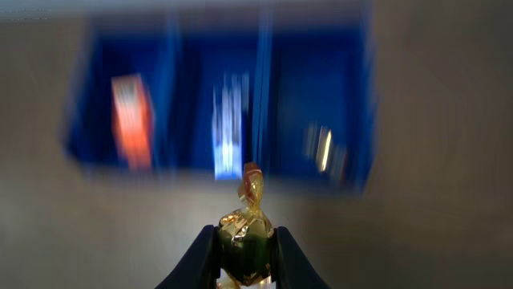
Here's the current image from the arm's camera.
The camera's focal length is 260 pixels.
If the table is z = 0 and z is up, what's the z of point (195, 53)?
2.4 centimetres
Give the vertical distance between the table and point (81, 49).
0.0 centimetres
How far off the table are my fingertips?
18.7 centimetres
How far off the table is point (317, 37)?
2.5 centimetres
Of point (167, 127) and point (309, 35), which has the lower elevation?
point (309, 35)
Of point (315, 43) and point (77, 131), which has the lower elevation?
point (315, 43)
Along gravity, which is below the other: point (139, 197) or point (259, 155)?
point (139, 197)
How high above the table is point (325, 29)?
3.2 centimetres
